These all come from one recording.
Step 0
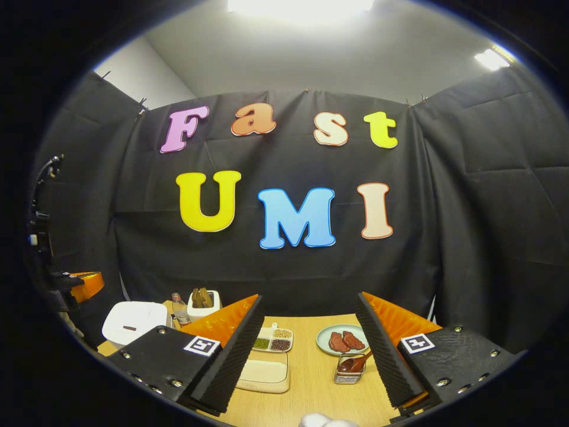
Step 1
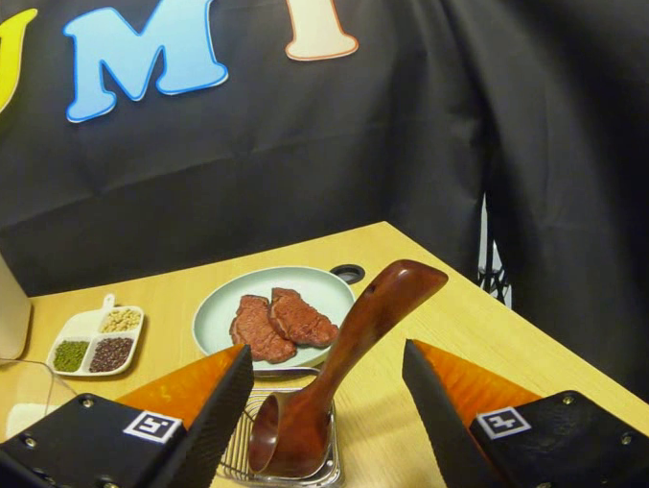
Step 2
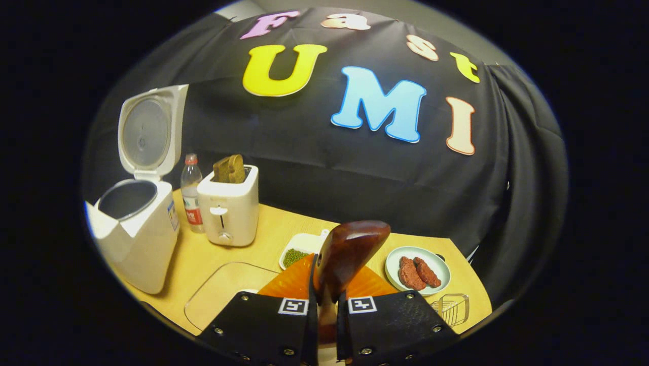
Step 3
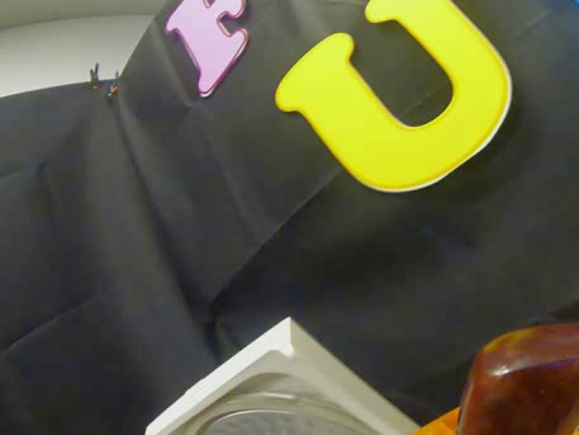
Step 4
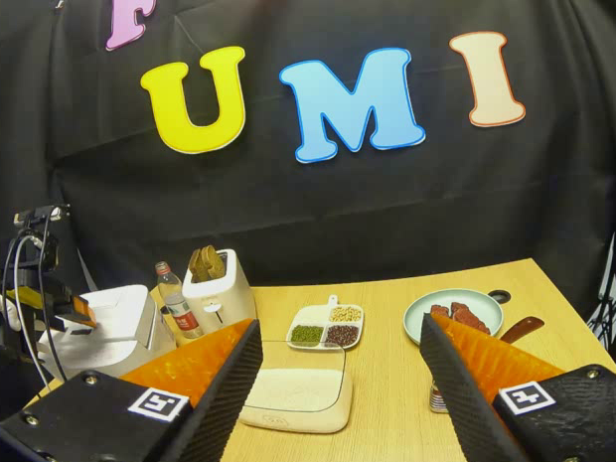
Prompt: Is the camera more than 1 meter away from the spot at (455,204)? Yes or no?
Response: No.

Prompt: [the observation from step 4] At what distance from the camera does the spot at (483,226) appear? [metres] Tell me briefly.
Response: Roughly 0.799 meters from the viewpoint.

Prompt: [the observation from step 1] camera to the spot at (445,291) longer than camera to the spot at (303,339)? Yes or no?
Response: Yes.

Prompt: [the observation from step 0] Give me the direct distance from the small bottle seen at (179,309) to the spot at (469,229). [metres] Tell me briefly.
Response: 1.276 meters

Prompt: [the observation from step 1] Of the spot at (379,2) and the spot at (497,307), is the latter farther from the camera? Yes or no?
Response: No.

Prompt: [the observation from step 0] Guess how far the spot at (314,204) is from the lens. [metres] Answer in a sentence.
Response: Its depth is about 0.867 meters.

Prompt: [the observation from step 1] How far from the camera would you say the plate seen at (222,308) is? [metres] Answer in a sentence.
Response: The depth is 0.379 meters.

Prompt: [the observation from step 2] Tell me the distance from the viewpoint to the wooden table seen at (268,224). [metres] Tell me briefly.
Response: Depth: 0.447 meters.

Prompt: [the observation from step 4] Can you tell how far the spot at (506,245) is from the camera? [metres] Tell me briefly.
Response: Depth: 0.806 meters.

